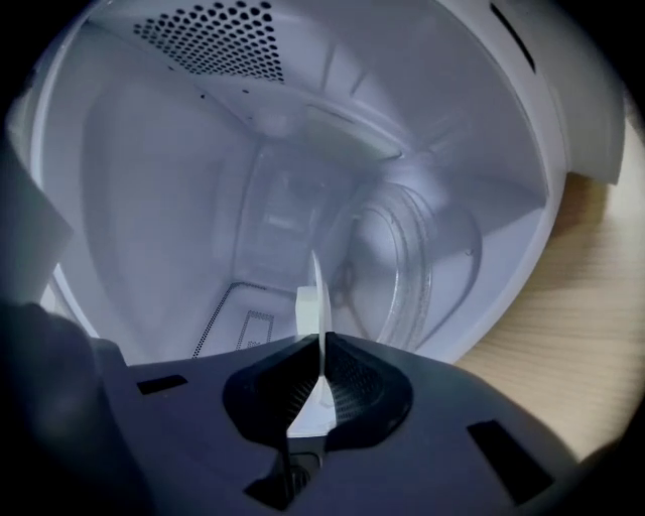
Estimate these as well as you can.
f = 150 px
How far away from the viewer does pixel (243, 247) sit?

11.3 inches.

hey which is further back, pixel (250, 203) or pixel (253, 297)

Pixel (253, 297).

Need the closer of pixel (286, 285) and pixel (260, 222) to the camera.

Pixel (260, 222).

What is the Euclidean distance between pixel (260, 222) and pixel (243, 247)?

2.6 inches.

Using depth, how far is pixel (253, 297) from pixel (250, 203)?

7.5 inches.

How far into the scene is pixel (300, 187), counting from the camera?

9.9 inches.

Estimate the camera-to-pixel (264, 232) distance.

11.1 inches.

